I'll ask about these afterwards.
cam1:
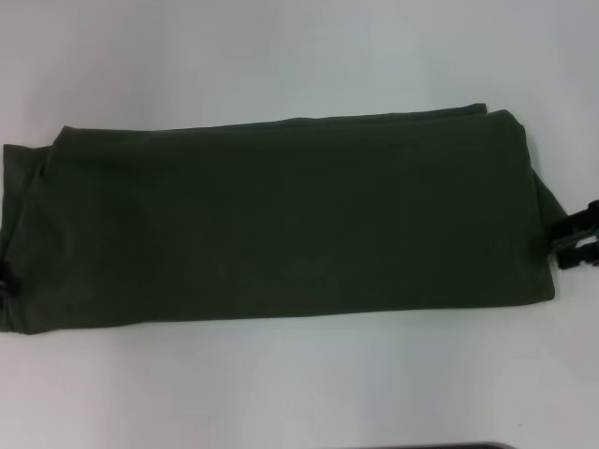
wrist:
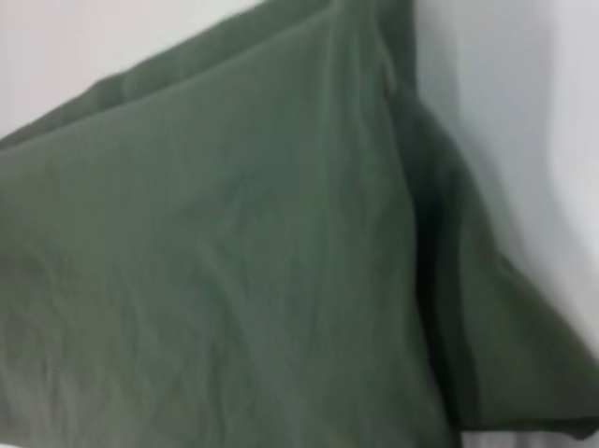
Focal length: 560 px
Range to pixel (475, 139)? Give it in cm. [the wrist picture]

Approx. 19.9cm

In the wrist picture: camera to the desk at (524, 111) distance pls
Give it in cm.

Approx. 18.9cm

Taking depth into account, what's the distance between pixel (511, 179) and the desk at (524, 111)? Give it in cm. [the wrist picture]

Approx. 2.3cm

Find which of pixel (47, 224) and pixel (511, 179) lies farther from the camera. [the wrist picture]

Pixel (47, 224)

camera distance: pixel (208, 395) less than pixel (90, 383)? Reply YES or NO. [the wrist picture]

YES

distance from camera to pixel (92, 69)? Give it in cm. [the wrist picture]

Approx. 35.8cm

